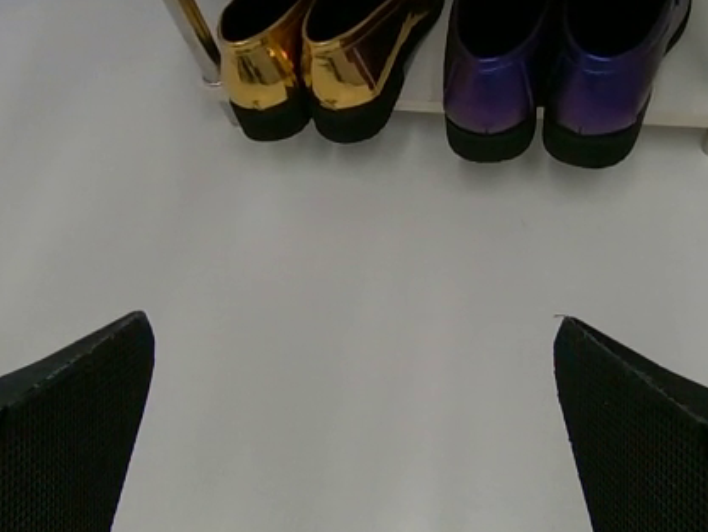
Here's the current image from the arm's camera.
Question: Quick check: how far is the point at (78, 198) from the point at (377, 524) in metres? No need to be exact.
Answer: Roughly 0.44 meters.

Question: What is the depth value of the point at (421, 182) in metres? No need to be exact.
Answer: Roughly 0.62 meters.

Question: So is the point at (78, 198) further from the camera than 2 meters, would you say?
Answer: No.

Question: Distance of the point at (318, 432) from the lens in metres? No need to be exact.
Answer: Roughly 0.53 meters.

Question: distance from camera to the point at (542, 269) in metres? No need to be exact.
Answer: Roughly 0.56 meters.

